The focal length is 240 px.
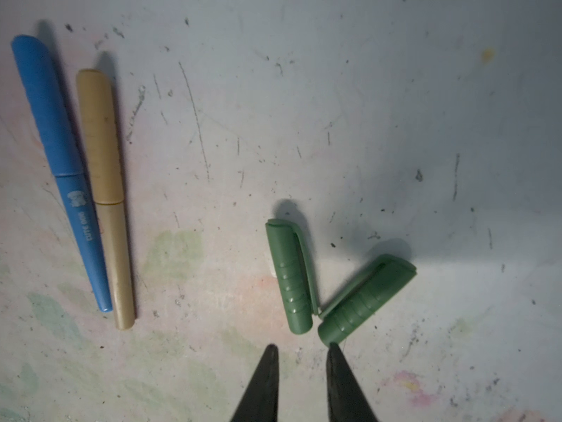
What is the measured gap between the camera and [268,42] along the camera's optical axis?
0.343 feet

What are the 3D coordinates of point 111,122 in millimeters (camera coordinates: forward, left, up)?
(124, 83, 40)

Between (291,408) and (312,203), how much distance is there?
131mm

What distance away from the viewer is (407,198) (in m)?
0.105

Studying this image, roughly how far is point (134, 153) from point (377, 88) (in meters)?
0.125

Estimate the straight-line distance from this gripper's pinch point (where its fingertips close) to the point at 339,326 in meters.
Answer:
0.033

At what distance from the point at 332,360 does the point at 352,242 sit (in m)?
0.053

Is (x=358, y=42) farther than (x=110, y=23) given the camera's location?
No

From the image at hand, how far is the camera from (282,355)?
0.145 m

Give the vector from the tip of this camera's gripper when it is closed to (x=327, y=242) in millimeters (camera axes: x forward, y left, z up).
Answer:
(27, -17, 39)

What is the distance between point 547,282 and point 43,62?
10.04 inches

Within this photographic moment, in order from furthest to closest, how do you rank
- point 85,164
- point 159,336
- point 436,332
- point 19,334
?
1. point 19,334
2. point 159,336
3. point 85,164
4. point 436,332

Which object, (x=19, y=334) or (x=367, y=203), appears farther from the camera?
(x=19, y=334)

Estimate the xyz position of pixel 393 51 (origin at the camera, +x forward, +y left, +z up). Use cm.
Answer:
(9.4, -4.5, 5.9)

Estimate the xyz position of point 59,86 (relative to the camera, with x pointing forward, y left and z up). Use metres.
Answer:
(0.134, 0.115, 0.060)

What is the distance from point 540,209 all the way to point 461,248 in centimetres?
3.3

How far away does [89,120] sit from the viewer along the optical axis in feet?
0.394

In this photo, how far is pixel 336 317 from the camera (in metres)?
0.119

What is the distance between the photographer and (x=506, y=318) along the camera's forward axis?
4.22 inches

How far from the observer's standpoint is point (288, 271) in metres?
0.118

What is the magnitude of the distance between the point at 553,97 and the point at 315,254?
0.112 metres

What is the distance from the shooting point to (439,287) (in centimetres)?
11.1

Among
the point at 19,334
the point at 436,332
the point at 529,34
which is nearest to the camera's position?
the point at 529,34

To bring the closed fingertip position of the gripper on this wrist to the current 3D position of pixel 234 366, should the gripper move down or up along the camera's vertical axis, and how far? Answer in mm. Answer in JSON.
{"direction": "down", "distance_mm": 42}

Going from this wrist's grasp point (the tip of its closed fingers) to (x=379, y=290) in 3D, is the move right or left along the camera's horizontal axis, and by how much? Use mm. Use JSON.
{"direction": "right", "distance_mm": 40}

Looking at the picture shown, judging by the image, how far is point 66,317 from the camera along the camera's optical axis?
0.181 m

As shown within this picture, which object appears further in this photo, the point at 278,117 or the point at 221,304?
the point at 221,304
